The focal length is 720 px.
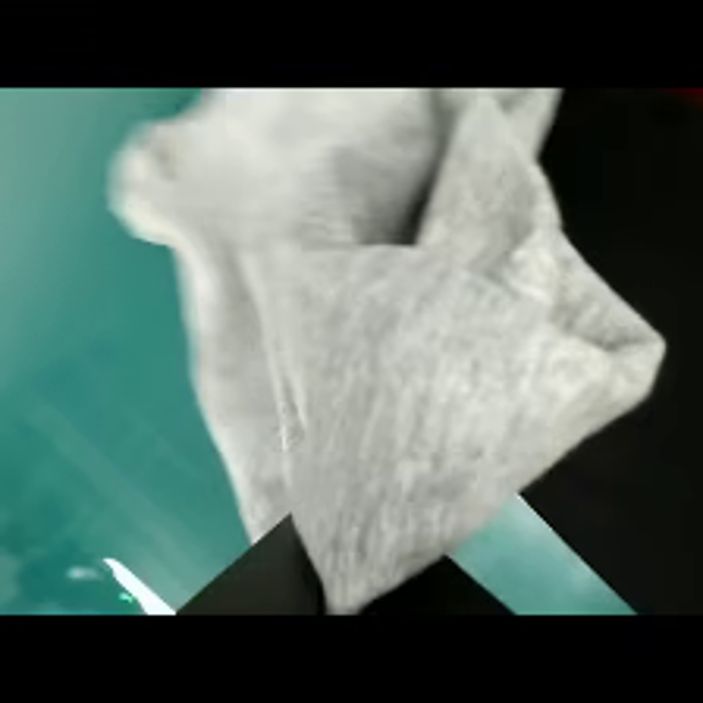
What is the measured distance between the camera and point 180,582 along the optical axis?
1.784ft

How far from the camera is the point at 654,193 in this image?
33.3cm

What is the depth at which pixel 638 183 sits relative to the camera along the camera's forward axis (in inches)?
13.14

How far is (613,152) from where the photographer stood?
0.332 meters

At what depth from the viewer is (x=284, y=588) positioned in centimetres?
11.6

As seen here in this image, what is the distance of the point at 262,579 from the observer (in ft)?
0.395

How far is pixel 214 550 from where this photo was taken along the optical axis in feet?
1.707
